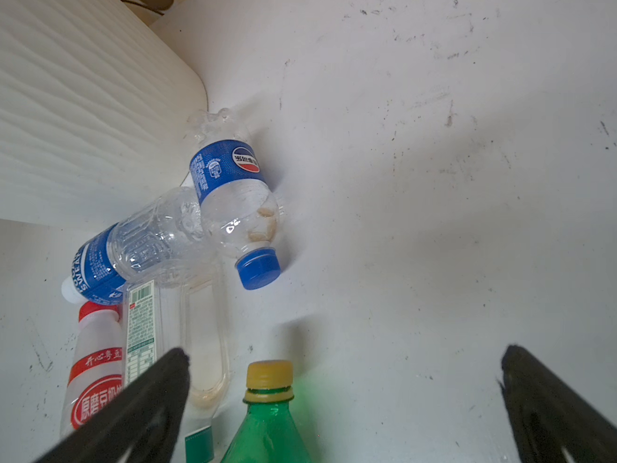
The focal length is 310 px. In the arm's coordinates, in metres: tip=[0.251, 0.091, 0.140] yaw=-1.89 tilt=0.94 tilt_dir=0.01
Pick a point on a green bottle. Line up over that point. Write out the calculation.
Green bottle: at (270, 429)
Spot straight below the gripper: (426, 351)
Error right in the picture: about -0.089 m
Error up in the picture: about -0.041 m
Picture right, in the arm's axes = (cos(yaw), sin(yaw)) = (cos(-1.89), sin(-1.89)) = (-0.314, -0.949)
Picture up, in the arm's axes = (-sin(yaw), cos(yaw)) = (0.949, -0.314)
Move = error right * picture right + error up * picture up = -0.089 * (-0.314, -0.949) + (-0.041) * (0.949, -0.314) = (-0.011, 0.097) m
Goal = tip + move = (0.251, 0.091) + (-0.011, 0.097) = (0.240, 0.188) m
Distance to move = sqrt((-0.011)^2 + 0.097^2) = 0.098 m
Lined up already (within 0.02 m)? 0.098 >= 0.02, so no
